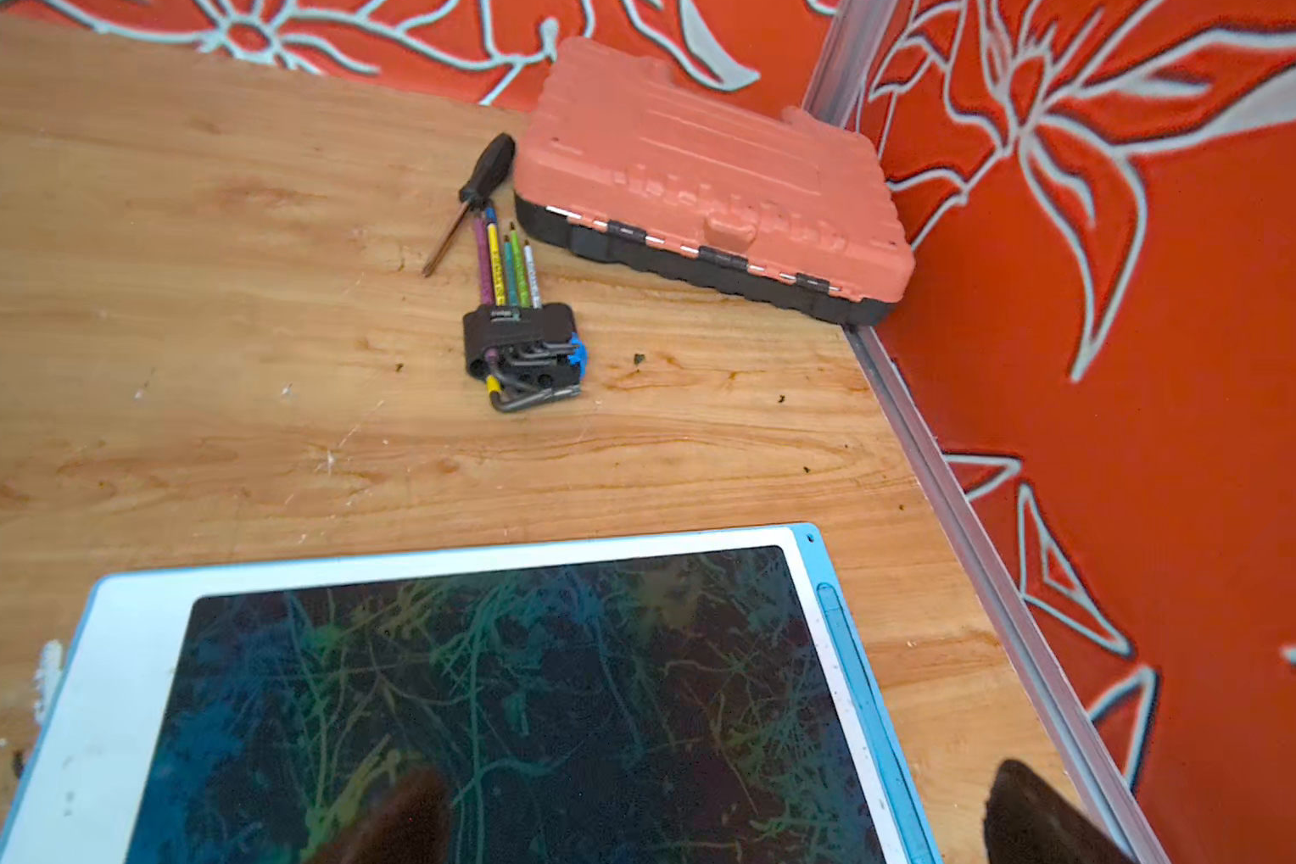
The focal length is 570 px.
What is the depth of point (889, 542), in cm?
31.1
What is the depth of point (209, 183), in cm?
32.9
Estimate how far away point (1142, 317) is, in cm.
31.0
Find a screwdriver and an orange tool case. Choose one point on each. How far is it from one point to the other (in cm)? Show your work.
Screwdriver: pixel (494, 162), depth ~ 38.3 cm
Orange tool case: pixel (669, 183), depth ~ 35.0 cm
Offset across the image ~ 12.4 cm
Depth offset = 38.3 - 35.0 = 3.3 cm
Total distance = sqrt(offset across the image**2 + depth offset**2) = sqrt(12.4**2 + 3.3**2) = 12.8 cm
